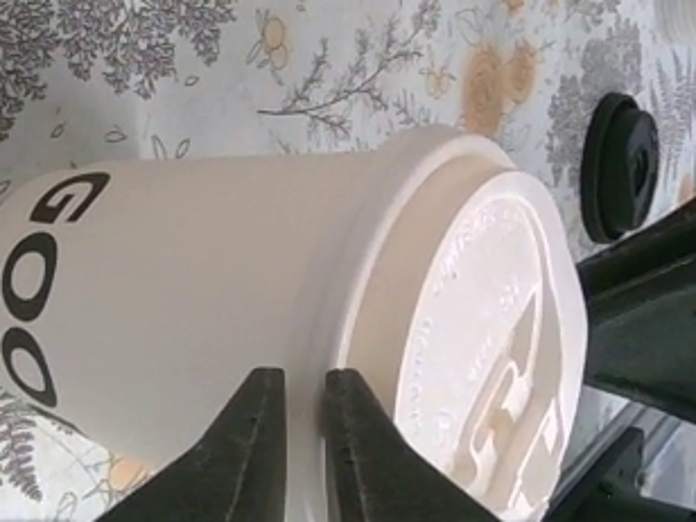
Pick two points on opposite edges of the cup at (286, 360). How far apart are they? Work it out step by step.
True size ≈ 12.8 cm
Endpoints: (11, 391), (587, 328)
Size in pixels = √((587 - 11)² + (391 - 328)²) = 579 px
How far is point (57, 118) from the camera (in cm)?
24.0
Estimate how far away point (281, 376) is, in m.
0.148
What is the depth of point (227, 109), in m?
0.291
